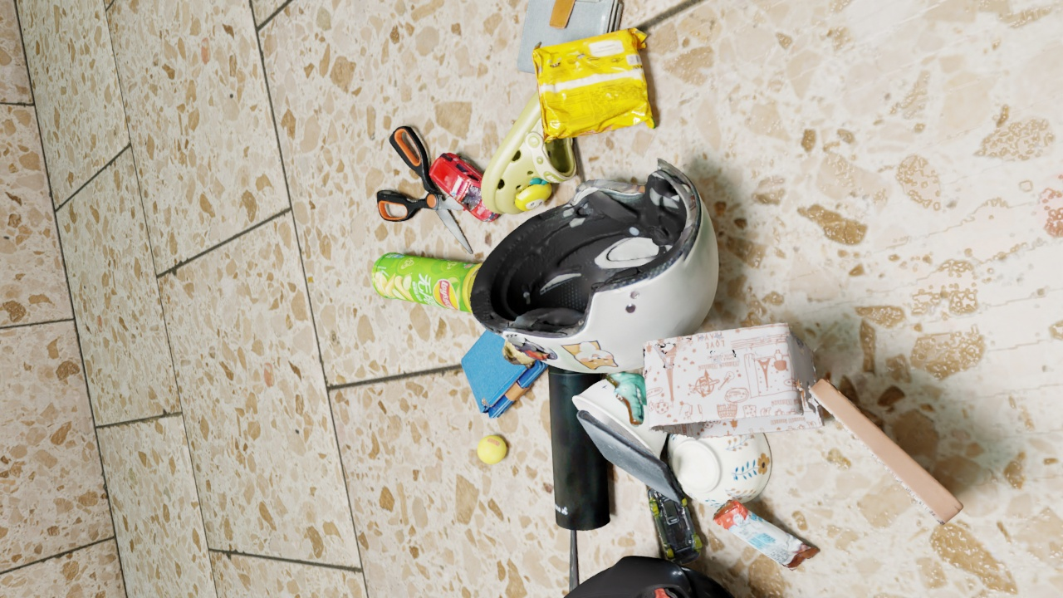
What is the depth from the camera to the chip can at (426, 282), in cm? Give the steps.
Opposite edges: (371, 269), (472, 288)
Physical size across the line of sight ≈ 14.5 cm
Size in pixels = √((472 − 371)² + (288 − 269)²) = 103 px
Focal length ≈ 760 px
Distance from the camera = focal length × physical size / size in pixels = 760 × 14.5 / 103 = 107.0 cm
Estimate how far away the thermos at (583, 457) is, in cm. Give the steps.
Opposite edges: (575, 371), (584, 530)
Physical size across the line of sight ≈ 19.6 cm
Size in pixels = √((584 − 575)² + (530 − 371)²) = 159 px
Distance from the camera = focal length × physical size / size in pixels = 760 × 19.6 / 159 = 93.7 cm
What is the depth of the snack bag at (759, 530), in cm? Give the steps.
Opposite edges: (719, 509), (805, 559)
Physical size across the line of sight ≈ 10.2 cm
Size in pixels = √((805 − 719)² + (559 − 509)²) = 99 px
Distance from the camera = focal length × physical size / size in pixels = 760 × 10.2 / 99 = 78.3 cm
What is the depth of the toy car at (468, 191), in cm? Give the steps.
Opposite edges: (433, 162), (499, 215)
Physical size across the line of sight ≈ 11.4 cm
Size in pixels = √((499 − 433)² + (215 − 162)²) = 85 px
Distance from the camera = focal length × physical size / size in pixels = 760 × 11.4 / 85 = 101.9 cm
